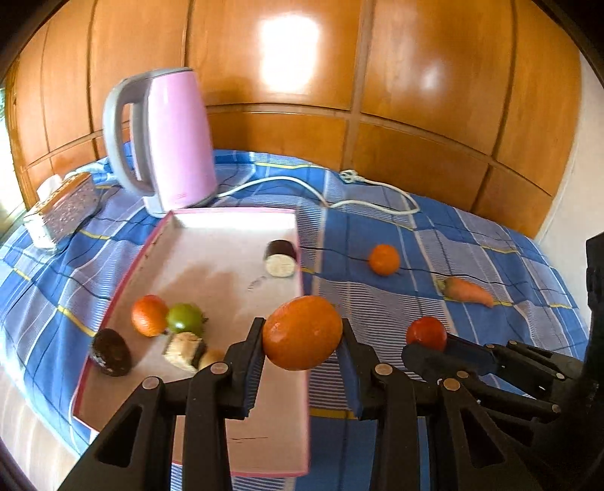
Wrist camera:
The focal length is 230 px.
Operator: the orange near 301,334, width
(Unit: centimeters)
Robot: 3.7 centimeters
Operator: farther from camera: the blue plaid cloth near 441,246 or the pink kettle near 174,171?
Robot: The blue plaid cloth
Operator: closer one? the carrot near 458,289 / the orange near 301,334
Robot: The orange
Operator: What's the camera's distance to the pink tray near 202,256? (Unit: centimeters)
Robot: 27.0 centimeters
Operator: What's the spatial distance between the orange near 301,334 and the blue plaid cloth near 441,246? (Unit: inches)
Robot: 14.1 inches
